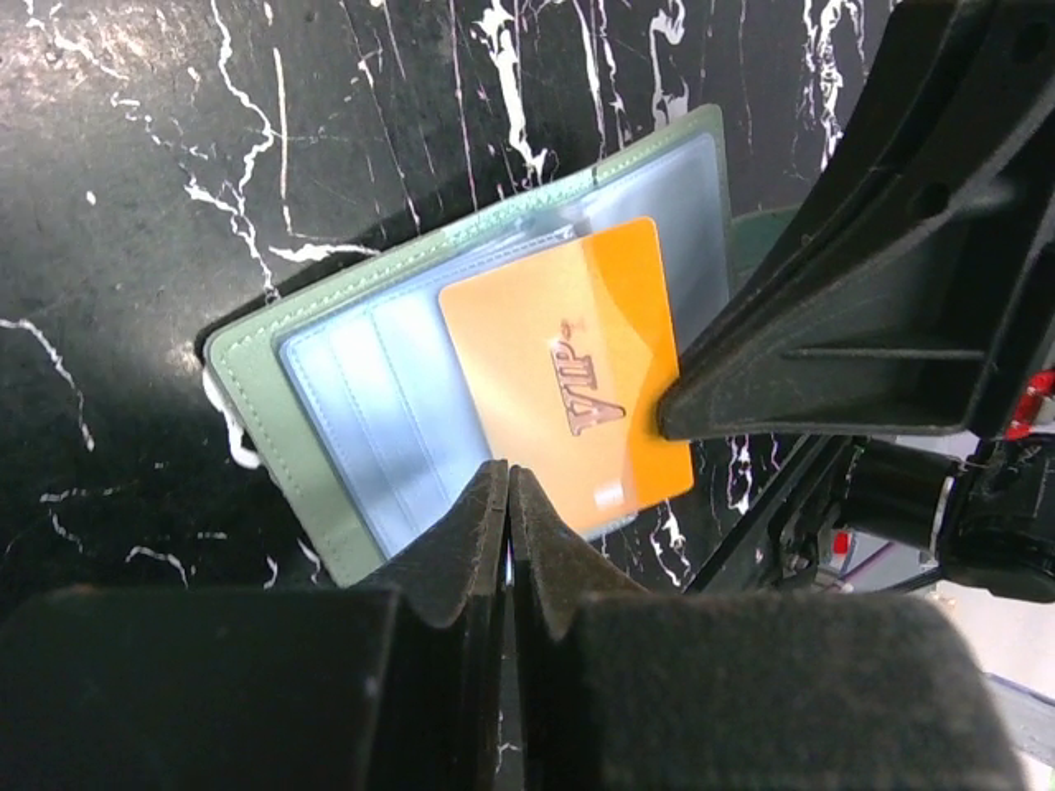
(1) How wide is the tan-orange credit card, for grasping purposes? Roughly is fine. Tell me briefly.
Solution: Around 5cm across.
